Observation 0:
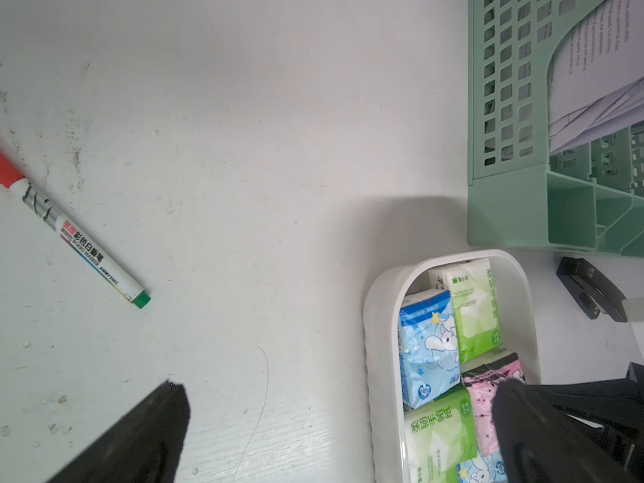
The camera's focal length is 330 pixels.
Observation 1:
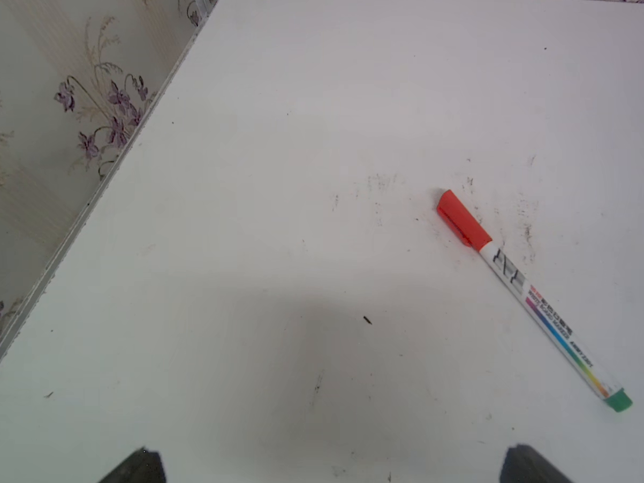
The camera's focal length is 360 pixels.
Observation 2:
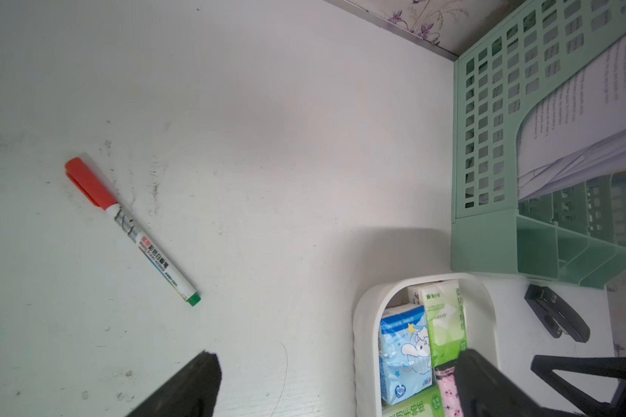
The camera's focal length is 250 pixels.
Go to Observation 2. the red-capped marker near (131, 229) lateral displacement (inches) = 6.8 left
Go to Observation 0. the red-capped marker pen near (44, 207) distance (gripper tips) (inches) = 8.5
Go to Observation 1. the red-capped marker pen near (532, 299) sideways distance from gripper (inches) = 4.4 right
